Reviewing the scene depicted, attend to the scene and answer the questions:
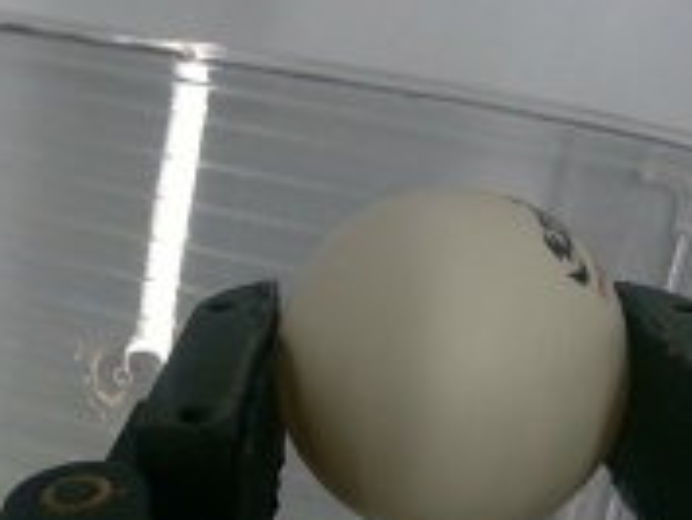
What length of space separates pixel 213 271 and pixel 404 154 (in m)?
0.06

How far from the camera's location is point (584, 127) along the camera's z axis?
19.4cm

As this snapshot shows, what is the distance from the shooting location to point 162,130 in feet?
0.69

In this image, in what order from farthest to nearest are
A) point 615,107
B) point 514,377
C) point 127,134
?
point 127,134 → point 615,107 → point 514,377

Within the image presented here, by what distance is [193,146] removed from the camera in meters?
0.21

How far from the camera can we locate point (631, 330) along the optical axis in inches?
3.27

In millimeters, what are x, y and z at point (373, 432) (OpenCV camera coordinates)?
(3, 16, 78)

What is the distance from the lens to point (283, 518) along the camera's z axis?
22.3cm

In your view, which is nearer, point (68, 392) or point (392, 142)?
point (392, 142)

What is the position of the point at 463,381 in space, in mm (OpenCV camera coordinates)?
(10, 11, 74)

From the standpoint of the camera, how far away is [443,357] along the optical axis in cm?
7.4

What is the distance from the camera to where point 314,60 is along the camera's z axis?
20.3 centimetres

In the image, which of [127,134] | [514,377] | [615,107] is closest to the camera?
[514,377]

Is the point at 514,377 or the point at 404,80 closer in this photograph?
the point at 514,377

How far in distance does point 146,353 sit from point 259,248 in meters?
0.04

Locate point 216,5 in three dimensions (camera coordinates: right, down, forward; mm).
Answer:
(-30, -60, 205)

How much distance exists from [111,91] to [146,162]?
1.9 cm

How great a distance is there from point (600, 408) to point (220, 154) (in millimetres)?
147

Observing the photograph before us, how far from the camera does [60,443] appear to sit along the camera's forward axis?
23.1 cm

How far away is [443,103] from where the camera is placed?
19.9cm

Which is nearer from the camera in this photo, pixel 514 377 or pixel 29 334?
pixel 514 377

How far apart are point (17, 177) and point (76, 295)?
33 millimetres
